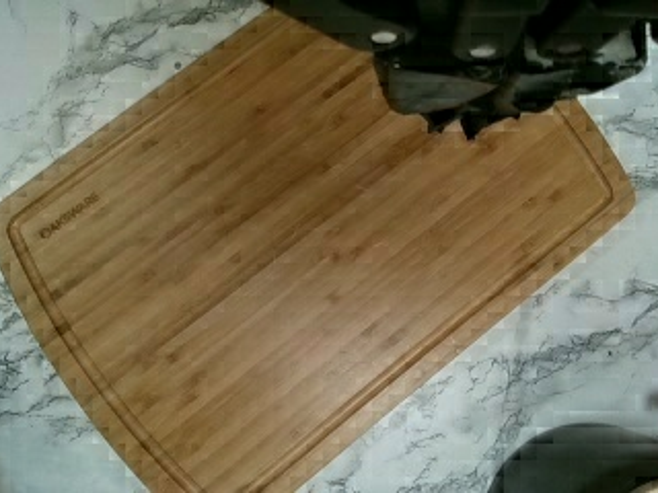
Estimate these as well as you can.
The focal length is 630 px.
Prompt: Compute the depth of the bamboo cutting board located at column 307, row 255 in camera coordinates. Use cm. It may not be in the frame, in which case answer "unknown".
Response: roughly 46.2 cm

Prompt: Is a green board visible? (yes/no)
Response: no

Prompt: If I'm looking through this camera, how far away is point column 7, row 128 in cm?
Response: roughly 49.6 cm

